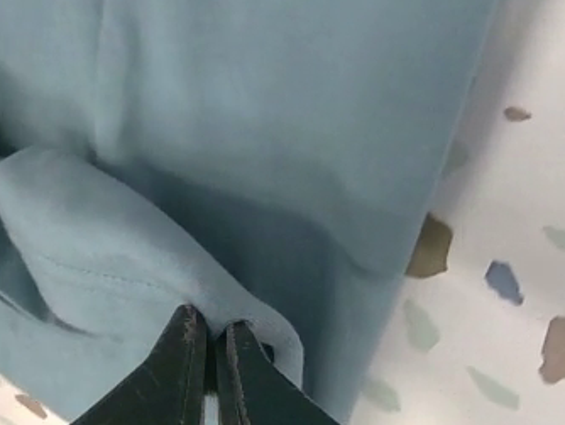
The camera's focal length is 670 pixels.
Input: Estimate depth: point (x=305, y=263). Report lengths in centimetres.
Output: 17.8
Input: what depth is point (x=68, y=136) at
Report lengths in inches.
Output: 8.0
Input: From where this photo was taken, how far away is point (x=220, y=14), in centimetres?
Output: 16.1
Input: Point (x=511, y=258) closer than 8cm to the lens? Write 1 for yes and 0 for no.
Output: 0
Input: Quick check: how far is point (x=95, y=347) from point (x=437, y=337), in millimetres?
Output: 99
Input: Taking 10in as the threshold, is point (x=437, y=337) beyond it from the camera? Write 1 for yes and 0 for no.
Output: 0
